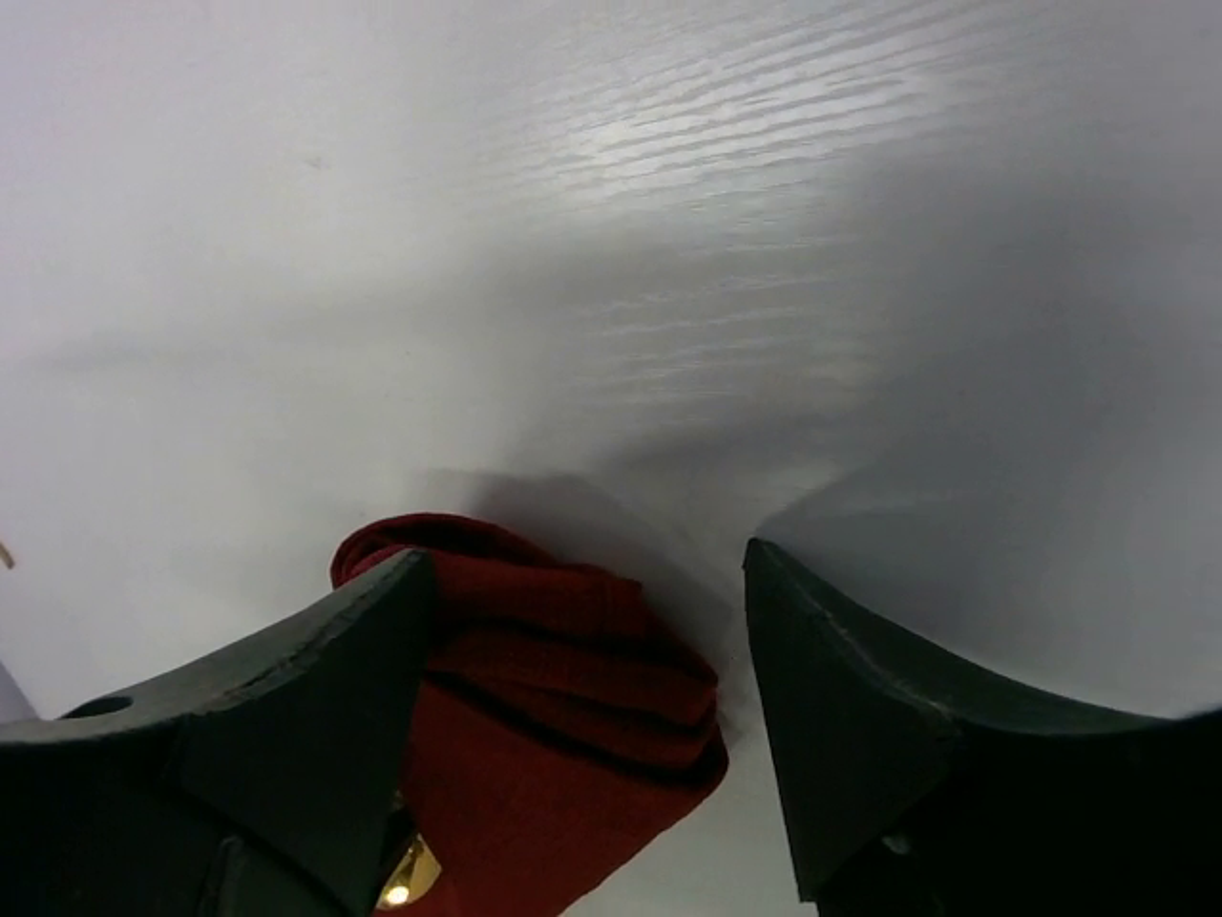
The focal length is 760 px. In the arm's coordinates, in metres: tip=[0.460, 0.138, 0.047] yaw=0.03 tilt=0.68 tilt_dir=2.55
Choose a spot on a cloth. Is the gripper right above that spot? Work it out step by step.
Cloth: at (566, 740)
Where the gripper would land: (635, 520)
Error right in the picture ≈ 0.001 m
Error up in the picture ≈ -0.040 m
Picture right, in the arm's axes = (cos(yaw), sin(yaw)) = (cos(0.03), sin(0.03)) = (1.000, 0.030)
Picture up, in the arm's axes = (-sin(yaw), cos(yaw)) = (-0.030, 1.000)
Move = error right * picture right + error up * picture up = 0.001 * (1.000, 0.030) + (-0.040) * (-0.030, 1.000) = (0.002, -0.040) m
Target = tip + move = (0.460, 0.138) + (0.002, -0.040) = (0.462, 0.098) m
Distance to move = sqrt(0.002^2 + (-0.040)^2) = 0.040 m
Lined up (within 0.02 m)? 0.040 >= 0.02, so no
